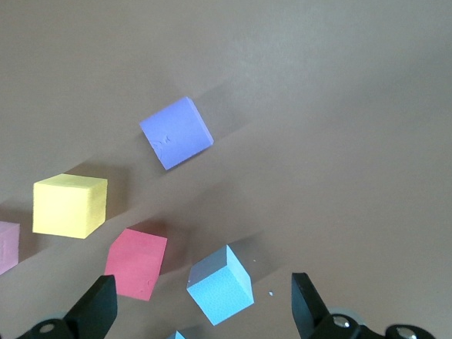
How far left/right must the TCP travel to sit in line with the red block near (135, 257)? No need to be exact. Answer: left: 4 inches
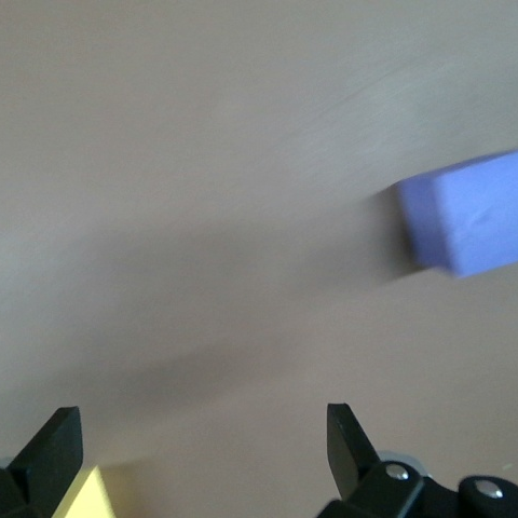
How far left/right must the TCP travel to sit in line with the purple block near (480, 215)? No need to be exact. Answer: right: 6 inches
